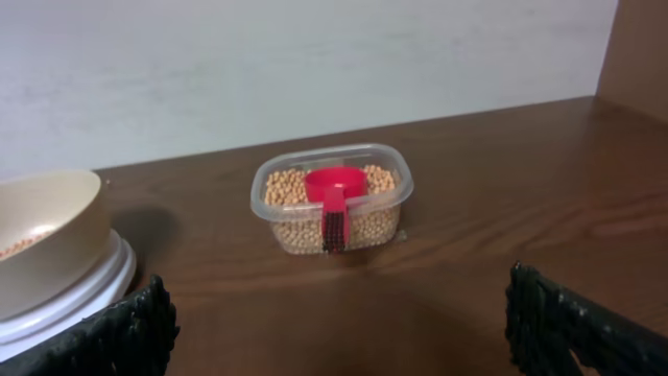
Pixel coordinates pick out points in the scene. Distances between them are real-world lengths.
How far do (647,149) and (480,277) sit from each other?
1.164 ft

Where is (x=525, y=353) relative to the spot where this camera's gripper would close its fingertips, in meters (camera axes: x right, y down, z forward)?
(0.046, 0.005, -0.016)

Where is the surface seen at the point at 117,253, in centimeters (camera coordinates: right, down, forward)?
(-21.4, 6.7, 33.6)

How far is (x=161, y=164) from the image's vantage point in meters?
0.594

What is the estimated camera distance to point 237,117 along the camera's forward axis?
58.4cm

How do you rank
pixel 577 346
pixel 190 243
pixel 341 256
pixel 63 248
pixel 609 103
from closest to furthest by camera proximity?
pixel 577 346 → pixel 63 248 → pixel 341 256 → pixel 190 243 → pixel 609 103

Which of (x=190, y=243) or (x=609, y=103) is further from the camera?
(x=609, y=103)

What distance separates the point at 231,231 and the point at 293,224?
0.125 m

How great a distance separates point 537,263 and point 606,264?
0.188ft

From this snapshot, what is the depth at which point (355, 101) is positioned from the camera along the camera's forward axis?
600 mm

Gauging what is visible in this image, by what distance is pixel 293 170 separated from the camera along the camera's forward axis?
38.9 cm

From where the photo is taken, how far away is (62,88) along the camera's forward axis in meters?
0.525

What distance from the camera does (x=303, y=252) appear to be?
1.136ft

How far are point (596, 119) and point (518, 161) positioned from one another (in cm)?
20.9

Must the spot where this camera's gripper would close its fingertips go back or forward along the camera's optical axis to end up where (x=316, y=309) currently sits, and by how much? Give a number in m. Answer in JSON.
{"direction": "forward", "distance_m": 0.200}

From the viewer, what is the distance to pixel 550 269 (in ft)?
0.987

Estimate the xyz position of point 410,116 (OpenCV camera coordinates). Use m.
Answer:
(0.147, -0.129, 0.626)

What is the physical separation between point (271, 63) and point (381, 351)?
0.457 meters

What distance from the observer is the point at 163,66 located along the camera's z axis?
52.7 cm

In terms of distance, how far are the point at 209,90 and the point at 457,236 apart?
1.449 ft

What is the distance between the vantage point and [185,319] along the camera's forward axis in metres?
0.302

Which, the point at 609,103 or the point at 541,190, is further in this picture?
the point at 609,103

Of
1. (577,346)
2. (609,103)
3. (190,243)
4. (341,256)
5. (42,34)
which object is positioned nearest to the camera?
(577,346)

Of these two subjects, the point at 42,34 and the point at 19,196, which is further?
the point at 42,34

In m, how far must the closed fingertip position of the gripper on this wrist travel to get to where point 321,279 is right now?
0.236

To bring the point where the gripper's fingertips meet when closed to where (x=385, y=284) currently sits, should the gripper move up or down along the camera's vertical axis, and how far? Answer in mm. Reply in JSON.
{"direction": "down", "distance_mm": 55}

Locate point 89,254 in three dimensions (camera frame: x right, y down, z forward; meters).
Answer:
(-0.214, 0.060, 0.297)
